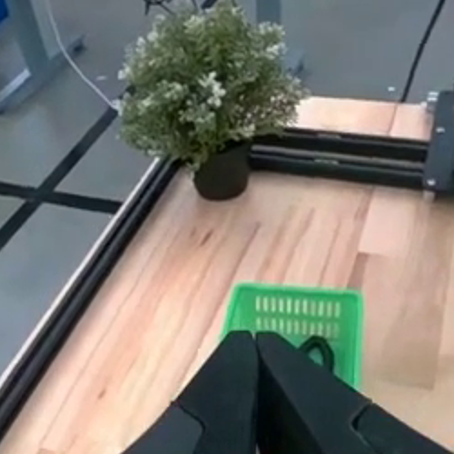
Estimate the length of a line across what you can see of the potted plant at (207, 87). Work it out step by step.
Physical size ≈ 16.6 cm
Edges: (139, 40), (273, 134)
Apparent size = √((273 - 139)² + (134 - 40)²) = 164 px
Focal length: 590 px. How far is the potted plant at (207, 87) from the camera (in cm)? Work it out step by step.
Distance from the camera = focal length × physical size / apparent size = 590 × 16.6 / 164 = 59.7 cm
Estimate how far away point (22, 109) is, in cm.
274.9
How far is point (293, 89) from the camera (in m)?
0.618
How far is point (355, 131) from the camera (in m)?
0.766
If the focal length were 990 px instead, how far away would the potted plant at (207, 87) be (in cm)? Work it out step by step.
Distance from the camera = focal length × physical size / apparent size = 990 × 16.6 / 164 = 100.2 cm
